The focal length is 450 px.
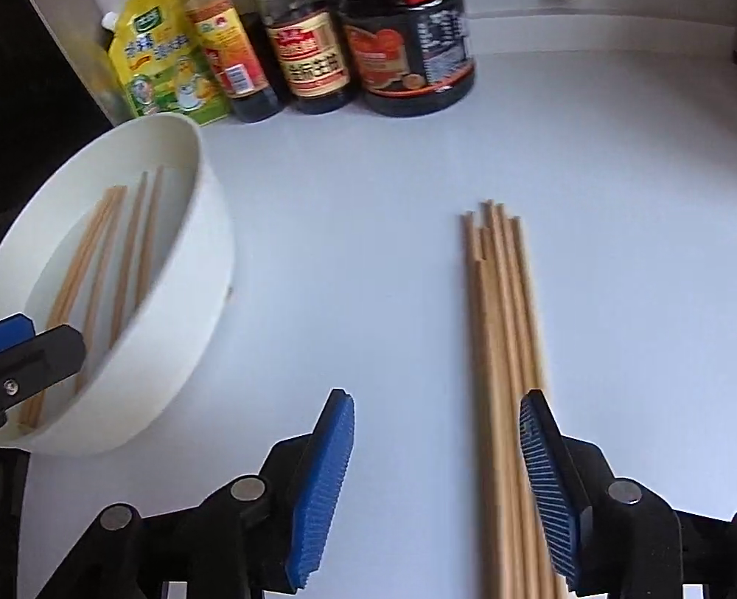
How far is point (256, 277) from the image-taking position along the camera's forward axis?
313 mm

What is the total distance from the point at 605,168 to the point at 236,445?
30.3 centimetres

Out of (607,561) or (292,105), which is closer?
(607,561)

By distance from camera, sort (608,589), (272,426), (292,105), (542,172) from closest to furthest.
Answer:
(608,589) → (272,426) → (542,172) → (292,105)

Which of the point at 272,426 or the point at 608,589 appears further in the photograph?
the point at 272,426

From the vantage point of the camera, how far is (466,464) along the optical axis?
0.691ft

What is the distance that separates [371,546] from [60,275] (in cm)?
36.4

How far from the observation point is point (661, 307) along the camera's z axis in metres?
0.22

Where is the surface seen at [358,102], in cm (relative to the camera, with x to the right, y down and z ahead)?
(-1.3, -18.1, 39.1)

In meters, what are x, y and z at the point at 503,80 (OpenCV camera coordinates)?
(0.114, -0.195, 0.355)

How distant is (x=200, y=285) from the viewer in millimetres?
257

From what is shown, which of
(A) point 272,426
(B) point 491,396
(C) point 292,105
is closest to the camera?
(B) point 491,396

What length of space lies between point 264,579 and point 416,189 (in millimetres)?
279

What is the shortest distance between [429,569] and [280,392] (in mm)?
130

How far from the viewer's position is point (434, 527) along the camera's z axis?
0.655 feet

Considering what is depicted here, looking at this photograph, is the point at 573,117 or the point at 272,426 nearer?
the point at 272,426

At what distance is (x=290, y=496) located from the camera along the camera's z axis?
80 mm

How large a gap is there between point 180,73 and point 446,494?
18.03 inches

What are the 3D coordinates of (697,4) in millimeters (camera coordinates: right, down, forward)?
(301, -290, 278)

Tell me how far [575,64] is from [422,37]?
16.3cm

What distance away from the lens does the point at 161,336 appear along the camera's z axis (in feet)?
0.77

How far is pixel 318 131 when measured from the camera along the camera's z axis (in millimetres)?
382

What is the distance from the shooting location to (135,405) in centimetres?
23.8
